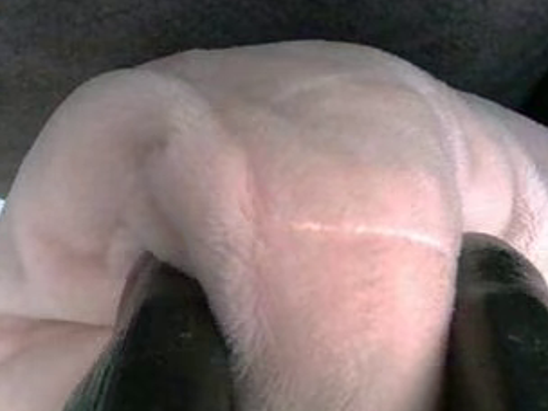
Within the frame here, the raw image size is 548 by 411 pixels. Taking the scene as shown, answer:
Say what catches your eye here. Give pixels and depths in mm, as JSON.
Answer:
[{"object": "pillow", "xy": [303, 150], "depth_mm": 73}]

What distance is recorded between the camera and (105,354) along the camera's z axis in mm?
67

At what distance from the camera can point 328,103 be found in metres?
0.08

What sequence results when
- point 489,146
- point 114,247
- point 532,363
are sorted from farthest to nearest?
1. point 489,146
2. point 114,247
3. point 532,363

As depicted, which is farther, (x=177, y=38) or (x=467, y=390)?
(x=177, y=38)

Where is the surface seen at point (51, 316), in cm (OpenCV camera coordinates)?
(-3.4, 1.7, 11.2)

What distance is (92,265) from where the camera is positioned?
0.324 ft

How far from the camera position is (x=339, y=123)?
0.258 ft

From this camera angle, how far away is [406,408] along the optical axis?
0.221 feet

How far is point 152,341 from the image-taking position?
6.4 cm

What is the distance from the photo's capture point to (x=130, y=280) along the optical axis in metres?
0.08

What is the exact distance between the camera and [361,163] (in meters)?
0.07

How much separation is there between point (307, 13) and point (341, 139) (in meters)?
0.04

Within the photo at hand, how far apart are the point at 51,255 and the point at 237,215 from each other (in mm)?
47

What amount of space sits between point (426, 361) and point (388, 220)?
0.54 inches

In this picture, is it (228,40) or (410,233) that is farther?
(228,40)

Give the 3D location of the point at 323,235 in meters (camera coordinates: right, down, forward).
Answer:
(0.004, 0.003, 0.067)

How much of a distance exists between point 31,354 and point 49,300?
0.01m
